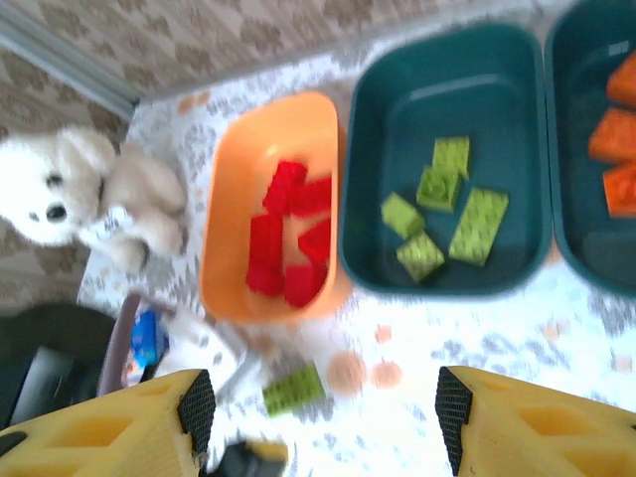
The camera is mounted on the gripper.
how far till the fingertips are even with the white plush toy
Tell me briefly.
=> Looks like 13 in.
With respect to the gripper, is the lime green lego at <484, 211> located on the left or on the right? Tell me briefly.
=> Right, judging by the image.
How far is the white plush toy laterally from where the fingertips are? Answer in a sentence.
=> I'd say 11 in to the left.
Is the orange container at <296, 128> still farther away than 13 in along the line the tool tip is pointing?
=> Yes.
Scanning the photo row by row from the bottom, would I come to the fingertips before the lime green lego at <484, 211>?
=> Yes.
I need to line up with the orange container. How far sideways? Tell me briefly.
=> About 1 in to the left, I think.
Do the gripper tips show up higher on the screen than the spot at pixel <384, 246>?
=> No.
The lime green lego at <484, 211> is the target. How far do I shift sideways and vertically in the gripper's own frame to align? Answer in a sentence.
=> You'd move 6 in to the right and 2 in down.
